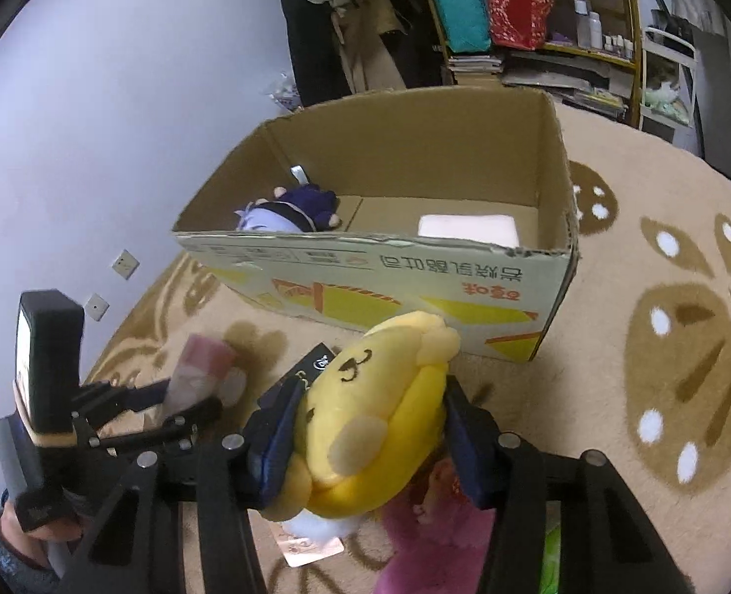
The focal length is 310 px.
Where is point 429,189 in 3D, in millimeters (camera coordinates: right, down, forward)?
(58, -98, 261)

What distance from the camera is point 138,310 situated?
14.79 inches

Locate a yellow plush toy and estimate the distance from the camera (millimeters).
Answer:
(377, 406), 92 millimeters

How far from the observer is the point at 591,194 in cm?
22.0

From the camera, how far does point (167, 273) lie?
15.75 inches

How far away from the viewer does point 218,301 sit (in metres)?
0.298

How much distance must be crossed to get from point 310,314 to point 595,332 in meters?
0.208

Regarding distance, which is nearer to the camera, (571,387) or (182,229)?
(571,387)

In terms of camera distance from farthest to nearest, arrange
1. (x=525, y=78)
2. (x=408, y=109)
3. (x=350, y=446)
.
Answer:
(x=525, y=78) > (x=408, y=109) > (x=350, y=446)

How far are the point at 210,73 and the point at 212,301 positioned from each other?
3.485 feet

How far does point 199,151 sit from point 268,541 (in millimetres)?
1207

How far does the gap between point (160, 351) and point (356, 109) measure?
1.044 feet

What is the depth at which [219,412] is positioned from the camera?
19.8 centimetres

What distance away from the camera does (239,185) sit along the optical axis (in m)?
0.241

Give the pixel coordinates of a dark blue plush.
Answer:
(293, 211)

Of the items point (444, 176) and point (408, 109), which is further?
point (444, 176)

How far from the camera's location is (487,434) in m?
0.077

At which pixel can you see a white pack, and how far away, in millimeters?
(466,228), 139 millimeters

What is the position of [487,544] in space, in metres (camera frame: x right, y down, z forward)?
(0.055, 0.113, 0.096)

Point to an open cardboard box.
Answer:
[387, 278]

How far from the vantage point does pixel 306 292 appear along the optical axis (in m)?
0.189
